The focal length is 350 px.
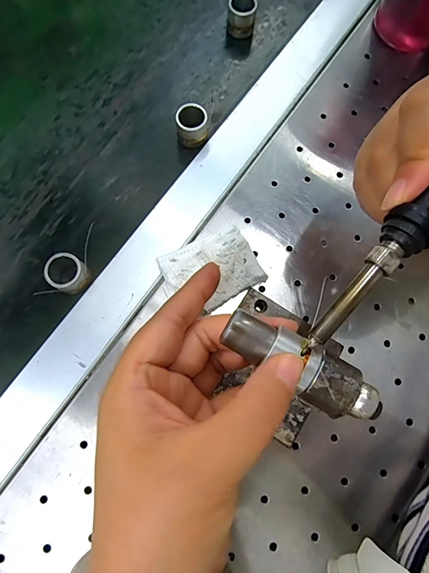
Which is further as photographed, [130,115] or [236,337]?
[130,115]

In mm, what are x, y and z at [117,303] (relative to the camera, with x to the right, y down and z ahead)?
(-70, 12, 254)

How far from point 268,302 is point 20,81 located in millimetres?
282

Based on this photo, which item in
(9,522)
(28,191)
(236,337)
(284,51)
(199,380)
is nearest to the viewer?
(236,337)

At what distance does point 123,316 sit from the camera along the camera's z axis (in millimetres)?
253

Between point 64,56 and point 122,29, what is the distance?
58 mm

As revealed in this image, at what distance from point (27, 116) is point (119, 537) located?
30.9cm

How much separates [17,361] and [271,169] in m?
0.241

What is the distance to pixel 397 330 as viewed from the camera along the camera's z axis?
262 millimetres

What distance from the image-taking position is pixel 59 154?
11.17 inches

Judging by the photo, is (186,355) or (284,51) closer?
(186,355)

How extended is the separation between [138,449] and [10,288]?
183 mm

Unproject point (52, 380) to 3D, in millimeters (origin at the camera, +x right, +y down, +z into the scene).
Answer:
(-112, 65, 241)

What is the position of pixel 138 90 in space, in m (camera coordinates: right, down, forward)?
(-0.065, -0.169, 0.301)

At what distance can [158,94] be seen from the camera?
301mm

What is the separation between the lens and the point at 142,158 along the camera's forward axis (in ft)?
0.936

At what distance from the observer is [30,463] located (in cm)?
22.9

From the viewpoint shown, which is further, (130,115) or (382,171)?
(130,115)

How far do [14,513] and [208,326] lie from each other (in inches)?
7.10

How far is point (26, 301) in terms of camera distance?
0.257m

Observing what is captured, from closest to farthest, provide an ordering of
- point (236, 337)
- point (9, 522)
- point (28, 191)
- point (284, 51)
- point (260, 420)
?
point (260, 420) < point (236, 337) < point (9, 522) < point (28, 191) < point (284, 51)

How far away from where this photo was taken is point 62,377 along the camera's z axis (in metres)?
0.242

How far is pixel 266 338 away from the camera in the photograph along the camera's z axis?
0.162 metres
